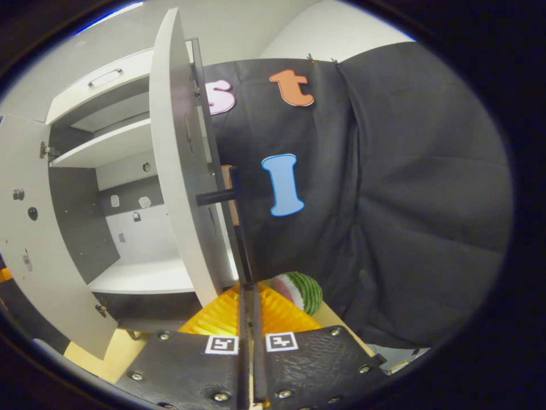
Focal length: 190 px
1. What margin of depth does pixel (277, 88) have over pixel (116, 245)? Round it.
24cm
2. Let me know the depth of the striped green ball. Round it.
54cm
